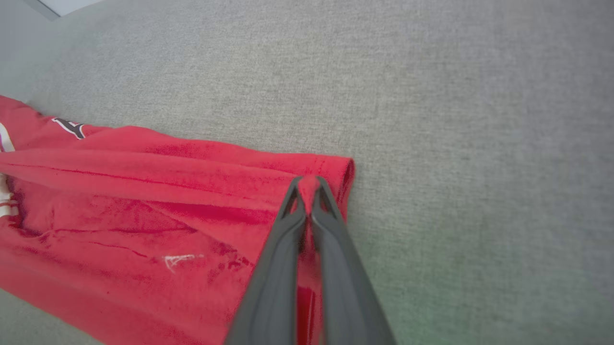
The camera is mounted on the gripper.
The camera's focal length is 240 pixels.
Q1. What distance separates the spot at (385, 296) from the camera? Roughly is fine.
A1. 11 cm

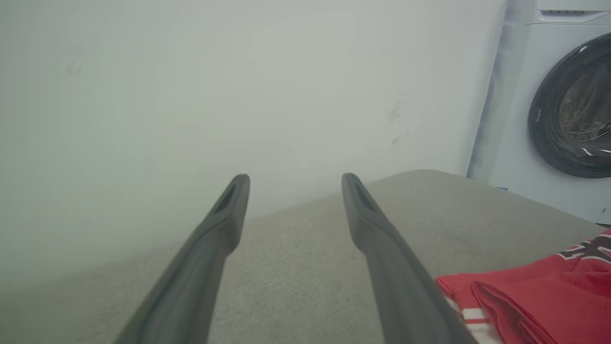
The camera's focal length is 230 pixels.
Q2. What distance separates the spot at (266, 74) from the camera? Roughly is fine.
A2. 50 cm

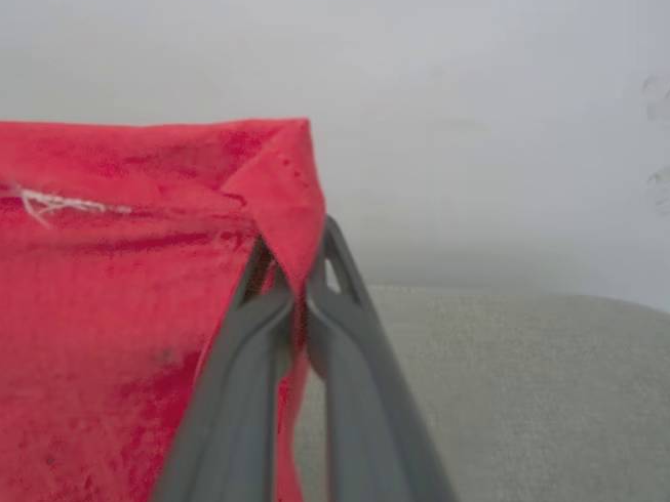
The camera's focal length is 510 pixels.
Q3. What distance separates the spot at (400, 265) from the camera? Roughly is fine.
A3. 61 cm

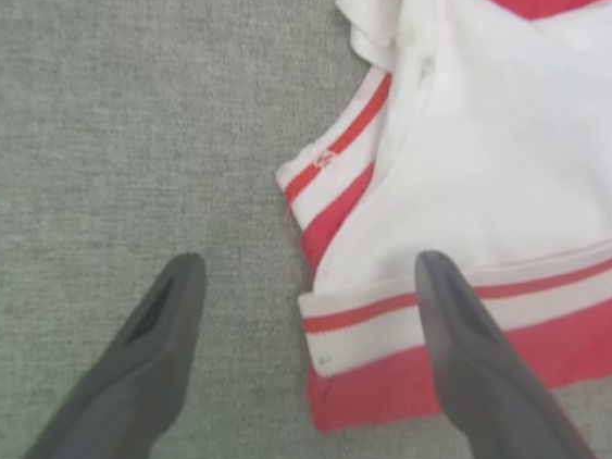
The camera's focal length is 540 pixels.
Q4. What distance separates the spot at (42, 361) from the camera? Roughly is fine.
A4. 12 cm

